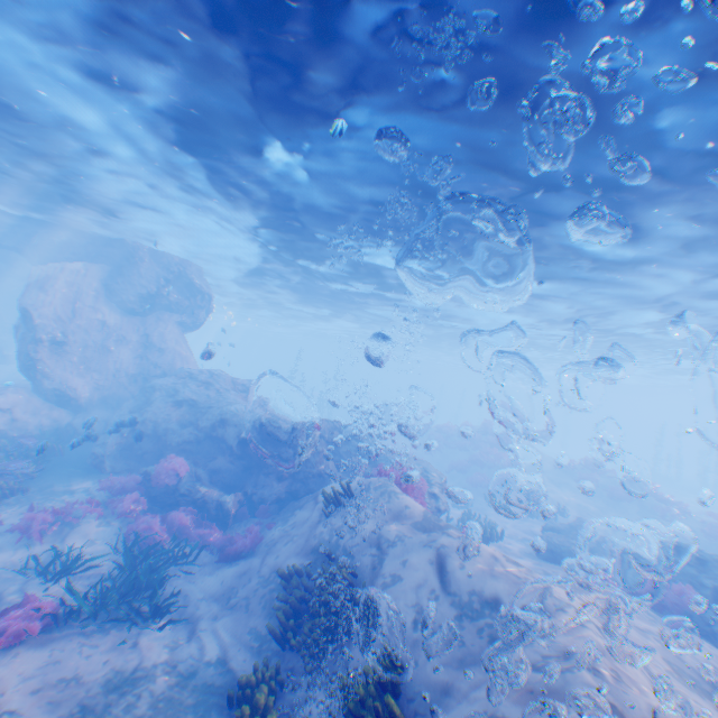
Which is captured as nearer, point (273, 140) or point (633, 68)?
point (633, 68)

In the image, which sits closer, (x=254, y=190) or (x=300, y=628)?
(x=300, y=628)

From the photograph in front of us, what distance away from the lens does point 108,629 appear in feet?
26.3

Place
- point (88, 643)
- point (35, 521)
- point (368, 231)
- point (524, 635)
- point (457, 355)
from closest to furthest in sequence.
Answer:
point (524, 635), point (88, 643), point (35, 521), point (368, 231), point (457, 355)

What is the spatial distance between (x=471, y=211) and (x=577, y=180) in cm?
330

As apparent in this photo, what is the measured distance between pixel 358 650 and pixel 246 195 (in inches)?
569

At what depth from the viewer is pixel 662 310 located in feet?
64.4

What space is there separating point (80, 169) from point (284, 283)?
47.6 feet

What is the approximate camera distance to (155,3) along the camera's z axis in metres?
6.70

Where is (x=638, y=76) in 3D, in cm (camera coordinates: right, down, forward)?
(516, -520, 662)

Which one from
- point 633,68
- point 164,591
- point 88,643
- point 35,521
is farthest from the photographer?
point 35,521

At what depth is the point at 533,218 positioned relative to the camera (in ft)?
40.0

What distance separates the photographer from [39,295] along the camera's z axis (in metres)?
18.9

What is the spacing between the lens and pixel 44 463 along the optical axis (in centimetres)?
1516

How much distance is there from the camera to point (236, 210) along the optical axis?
50.5 ft

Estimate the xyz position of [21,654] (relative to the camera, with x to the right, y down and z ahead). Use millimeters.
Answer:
(-6614, 5799, 7043)

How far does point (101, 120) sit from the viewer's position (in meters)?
10.6

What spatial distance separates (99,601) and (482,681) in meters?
8.69

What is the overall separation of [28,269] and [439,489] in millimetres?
33171

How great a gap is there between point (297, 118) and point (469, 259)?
33.7 feet

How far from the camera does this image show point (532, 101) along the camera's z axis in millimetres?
7523

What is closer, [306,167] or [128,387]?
[306,167]

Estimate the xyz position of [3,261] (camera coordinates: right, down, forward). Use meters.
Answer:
(-26.43, -7.22, 26.72)
